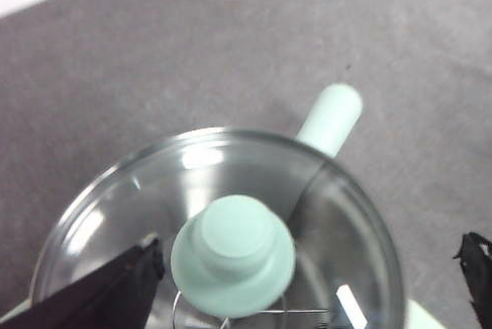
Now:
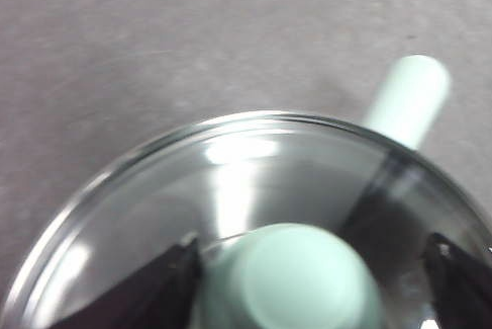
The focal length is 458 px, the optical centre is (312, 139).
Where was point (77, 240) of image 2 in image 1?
[81, 216]
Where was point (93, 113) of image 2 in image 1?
[76, 138]
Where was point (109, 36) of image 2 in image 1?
[88, 73]
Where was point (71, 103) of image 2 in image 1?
[56, 130]
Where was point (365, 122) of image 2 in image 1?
[295, 134]
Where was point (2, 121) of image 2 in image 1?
out of view
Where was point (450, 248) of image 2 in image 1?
on the gripper
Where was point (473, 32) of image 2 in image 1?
[399, 62]
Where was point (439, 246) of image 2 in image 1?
on the gripper
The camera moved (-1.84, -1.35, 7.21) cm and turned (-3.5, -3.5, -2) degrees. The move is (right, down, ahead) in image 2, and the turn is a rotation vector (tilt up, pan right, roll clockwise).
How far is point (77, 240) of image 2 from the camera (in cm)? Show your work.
Match in image 1: (81, 216)
Lens distortion: small
With the camera's turn undone = (81, 216) rotated by (3.5, 3.5, 2) degrees = (115, 178)
Parallax in y = 178 - 240 = -62 px
Pixels from centre = 178 - 139 = 39 px
Depth = (focal length × move down - pixels from centre × move ahead) / parallax = (458 × (-1.35) - 39 × 7.21) / (-62) = (-618.3 - 281.19) / (-62) = -899.49 / (-62) = 14.5 cm
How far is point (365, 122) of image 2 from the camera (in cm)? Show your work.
Match in image 1: (295, 134)
Lens distortion: small
With the camera's turn undone = (295, 134) rotated by (3.5, 3.5, 2) degrees = (324, 106)
Parallax in x = 324 - 365 = -41 px
Pixels from centre = 324 - 312 = 12 px
Depth = (focal length × move right - pixels from centre × move ahead) / parallax = (458 × (-1.84) - 12 × 7.21) / (-41) = (-842.72 - 86.52) / (-41) = -929.24 / (-41) = 22.7 cm
